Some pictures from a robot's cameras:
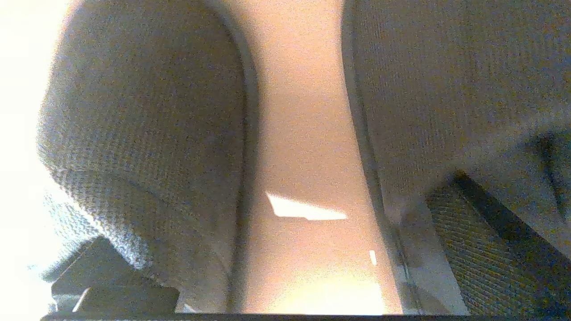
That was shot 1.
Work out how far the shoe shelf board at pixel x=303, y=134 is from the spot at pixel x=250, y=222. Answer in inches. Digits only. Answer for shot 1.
2.0
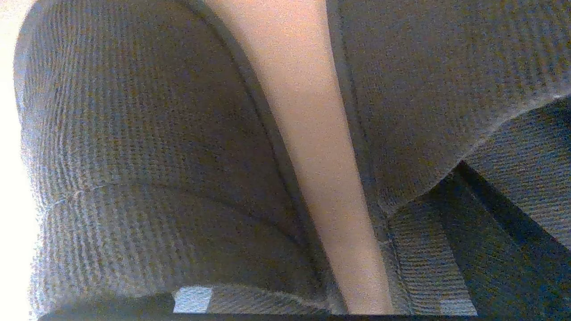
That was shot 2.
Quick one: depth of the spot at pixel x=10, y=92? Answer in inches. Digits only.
4.8
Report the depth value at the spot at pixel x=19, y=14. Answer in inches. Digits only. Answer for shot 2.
4.7
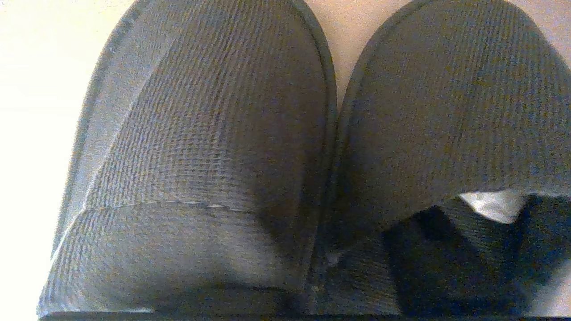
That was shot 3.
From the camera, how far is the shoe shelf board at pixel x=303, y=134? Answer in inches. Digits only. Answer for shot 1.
5.5
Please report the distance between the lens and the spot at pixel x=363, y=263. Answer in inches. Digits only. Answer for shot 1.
5.3
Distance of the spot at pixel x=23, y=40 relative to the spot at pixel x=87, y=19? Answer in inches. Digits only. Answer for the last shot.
1.1
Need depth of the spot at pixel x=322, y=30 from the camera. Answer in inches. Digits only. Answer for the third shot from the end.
5.4
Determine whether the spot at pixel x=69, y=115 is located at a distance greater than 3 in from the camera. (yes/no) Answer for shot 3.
yes
